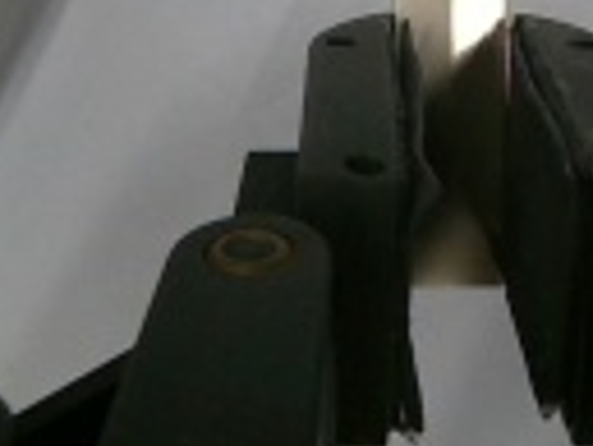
Q: What's the distance to point (374,241) from the camera position? Tell me briefly.
A: Somewhere near 76 mm.
Q: How far from the camera would you say point (567,200) is? Answer in a sentence.
A: I'd estimate 76 mm.
Q: Point (48,264) is how far from point (176,181)? Answer in a sentence.
A: I'd say 21 mm.
Q: What depth does the camera see point (48,264) at? Tell me briefly.
A: Maybe 145 mm.
Q: How far is point (227,11) from where the picture was taken? Answer in a sentence.
A: Point (227,11) sits about 140 mm away.
Q: Roughly how much farther back than point (572,333) is point (117,149)? Answer in a sentence.
A: Point (117,149) is 66 mm farther back.
Q: distance from camera to point (176,181)? Answer in a sentence.
A: I'd say 143 mm.
Q: Kindly provide the distance between point (227,11) and point (117,149). Tell me briefly.
A: Best guess: 25 mm.
